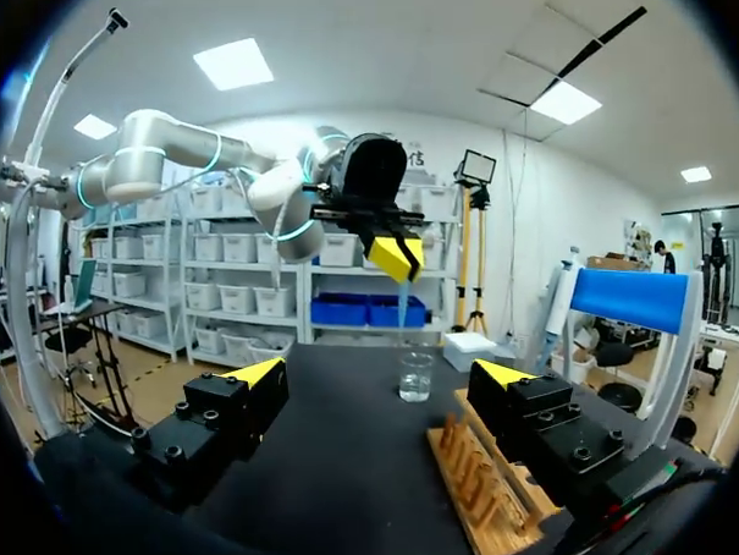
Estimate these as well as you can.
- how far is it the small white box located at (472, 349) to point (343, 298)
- Best guess: 1.75 m.
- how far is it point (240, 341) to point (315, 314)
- Best guess: 0.71 m.
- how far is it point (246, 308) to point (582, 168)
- Best guess: 4.34 m.
